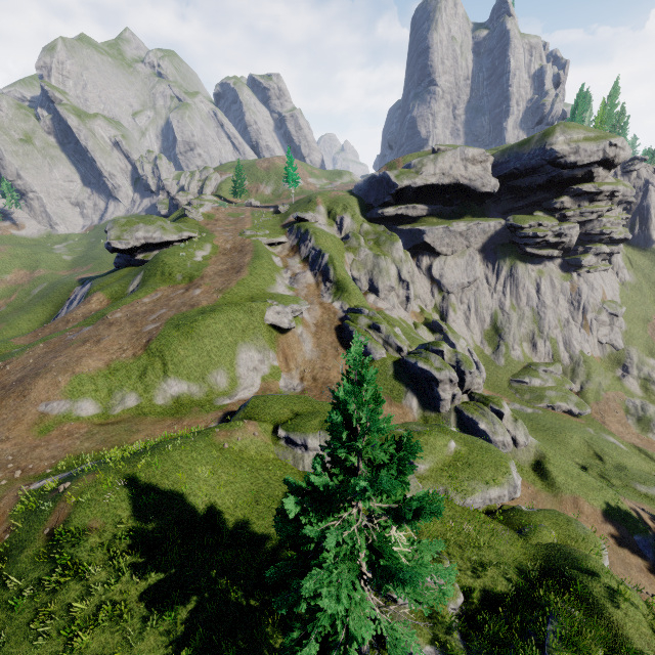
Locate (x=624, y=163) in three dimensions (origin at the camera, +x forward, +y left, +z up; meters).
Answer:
(74.94, -68.03, 37.59)

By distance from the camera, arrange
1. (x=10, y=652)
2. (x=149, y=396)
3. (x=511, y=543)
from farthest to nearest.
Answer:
1. (x=149, y=396)
2. (x=511, y=543)
3. (x=10, y=652)

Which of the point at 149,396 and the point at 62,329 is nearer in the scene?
the point at 149,396

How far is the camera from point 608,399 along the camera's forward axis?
5553cm

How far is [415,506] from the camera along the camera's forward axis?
870 centimetres

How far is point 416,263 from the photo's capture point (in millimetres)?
64062

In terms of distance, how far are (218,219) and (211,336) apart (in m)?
39.8

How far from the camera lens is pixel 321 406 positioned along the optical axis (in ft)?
80.3

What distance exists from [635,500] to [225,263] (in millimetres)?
54296

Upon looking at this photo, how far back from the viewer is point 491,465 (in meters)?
20.1

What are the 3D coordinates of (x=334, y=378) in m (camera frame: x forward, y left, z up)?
(35.03, -0.71, -5.42)

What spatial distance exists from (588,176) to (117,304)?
77548 millimetres

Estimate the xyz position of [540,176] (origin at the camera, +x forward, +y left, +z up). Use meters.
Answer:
(59.75, -38.93, 27.54)

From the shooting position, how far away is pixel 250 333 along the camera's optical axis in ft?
110

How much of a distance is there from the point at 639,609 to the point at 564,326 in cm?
5947

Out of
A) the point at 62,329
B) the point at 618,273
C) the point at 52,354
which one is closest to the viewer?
the point at 52,354

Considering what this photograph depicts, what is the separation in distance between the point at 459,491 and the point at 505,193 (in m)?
65.5

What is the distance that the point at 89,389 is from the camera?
27.2 meters

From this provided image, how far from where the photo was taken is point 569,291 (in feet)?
207

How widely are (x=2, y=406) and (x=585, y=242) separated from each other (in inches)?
3502

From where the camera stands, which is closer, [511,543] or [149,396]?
[511,543]

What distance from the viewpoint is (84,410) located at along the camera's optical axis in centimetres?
2611

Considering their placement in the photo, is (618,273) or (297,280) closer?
(297,280)
